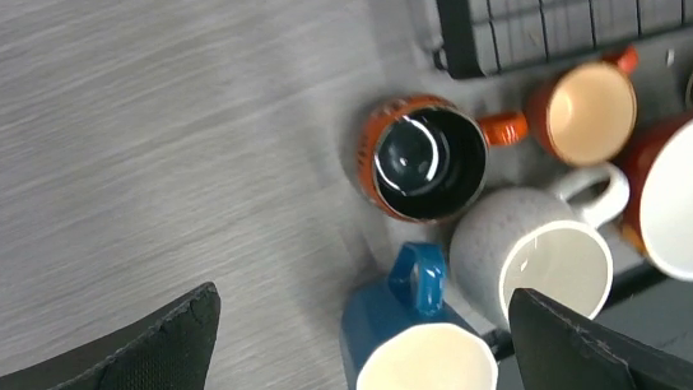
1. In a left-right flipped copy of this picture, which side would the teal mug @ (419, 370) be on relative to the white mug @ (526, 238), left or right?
right
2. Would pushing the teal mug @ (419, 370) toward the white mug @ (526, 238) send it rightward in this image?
yes
